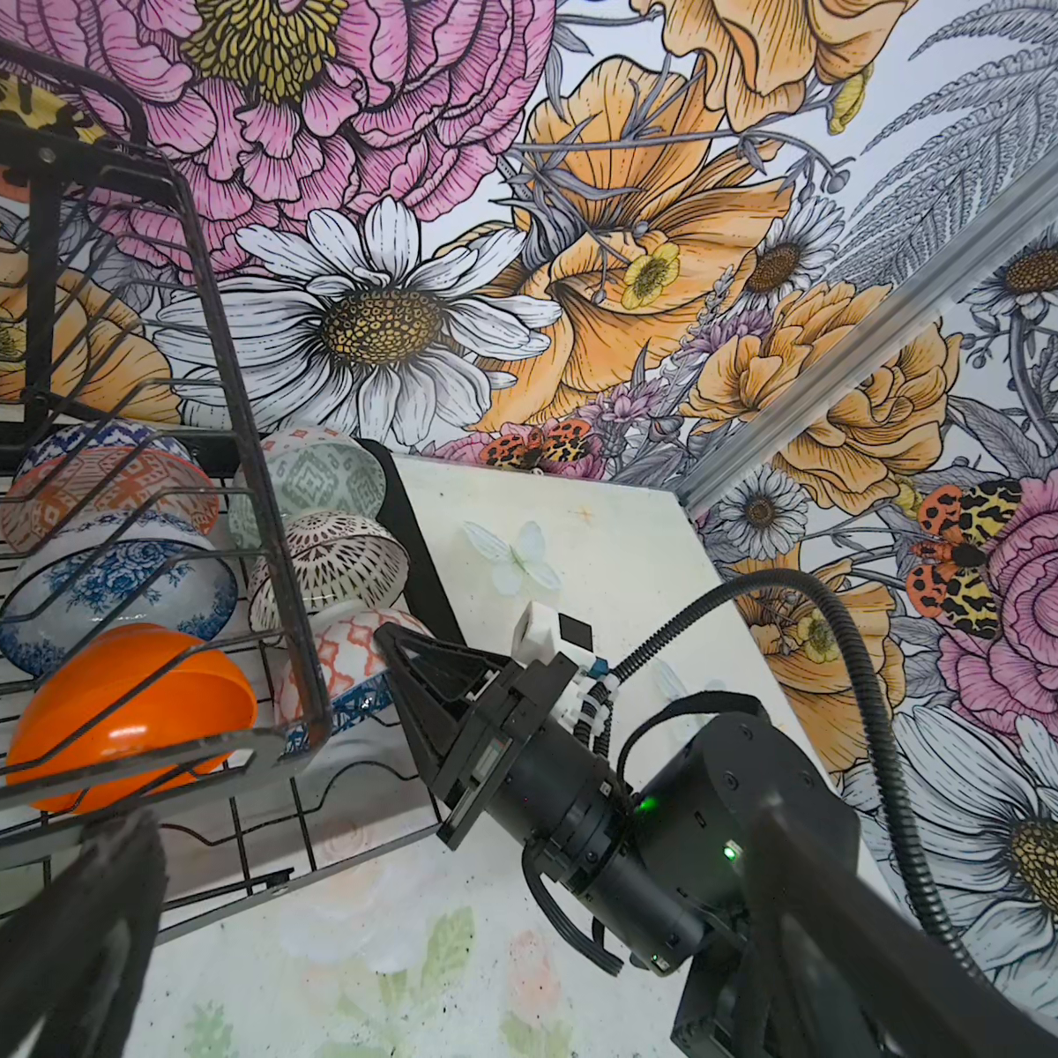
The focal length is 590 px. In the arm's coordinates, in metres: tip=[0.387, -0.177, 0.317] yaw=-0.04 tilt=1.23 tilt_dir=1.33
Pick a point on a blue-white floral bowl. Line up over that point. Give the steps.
Blue-white floral bowl: at (117, 435)
Where the gripper would land: (172, 993)
Gap right in the image ≈ -0.111 m
Gap up in the image ≈ 0.226 m
Image right, in the arm's axes = (cos(yaw), sin(yaw)) = (cos(-0.04), sin(-0.04)) = (0.999, -0.040)
Image up, in the arm's axes = (-sin(yaw), cos(yaw)) = (0.040, 0.999)
Move = gap right * image right + gap up * image up = -0.111 * (0.999, -0.040) + 0.226 * (0.040, 0.999) = (-0.102, 0.230) m
Goal = tip + move = (0.387, -0.177) + (-0.102, 0.230) = (0.285, 0.053) m
Distance to move = sqrt((-0.102)^2 + 0.230^2) = 0.252 m
Lined up before the move (within 0.02 m)? 0.252 >= 0.02, so no
